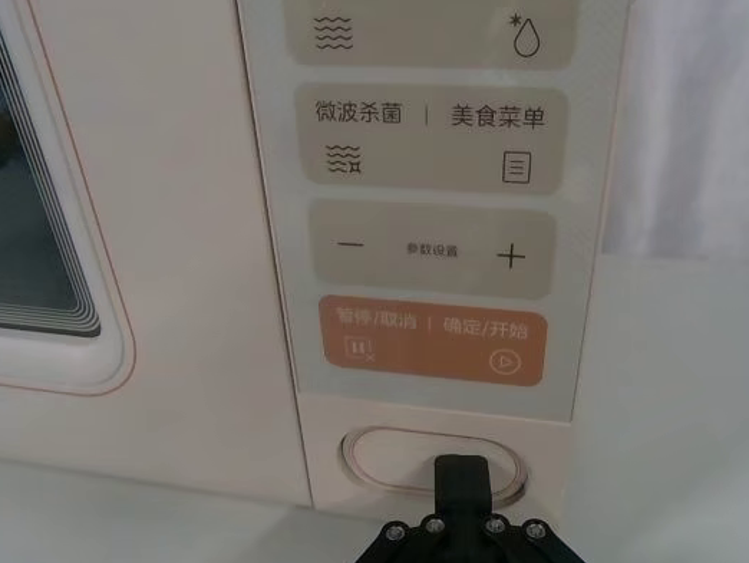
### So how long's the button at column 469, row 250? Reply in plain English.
I make the button at column 469, row 250 about 0.06 metres.

